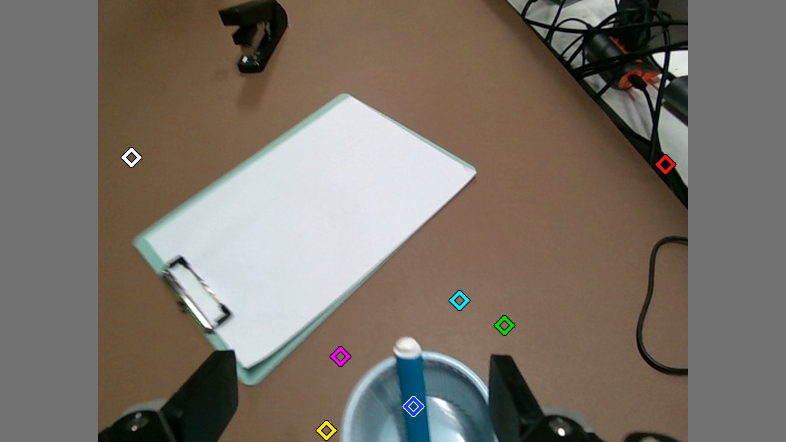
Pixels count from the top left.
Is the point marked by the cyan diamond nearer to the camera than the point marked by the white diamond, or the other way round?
the point marked by the cyan diamond

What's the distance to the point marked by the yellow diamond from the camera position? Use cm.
33.4 centimetres

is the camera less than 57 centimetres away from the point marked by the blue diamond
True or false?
true

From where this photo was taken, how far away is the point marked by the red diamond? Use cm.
45.8 centimetres

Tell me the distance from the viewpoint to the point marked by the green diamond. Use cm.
36.7 centimetres

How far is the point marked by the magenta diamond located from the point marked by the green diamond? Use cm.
14.1 centimetres

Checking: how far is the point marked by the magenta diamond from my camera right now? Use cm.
36.6 centimetres

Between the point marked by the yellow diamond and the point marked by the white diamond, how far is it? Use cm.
42.0 centimetres

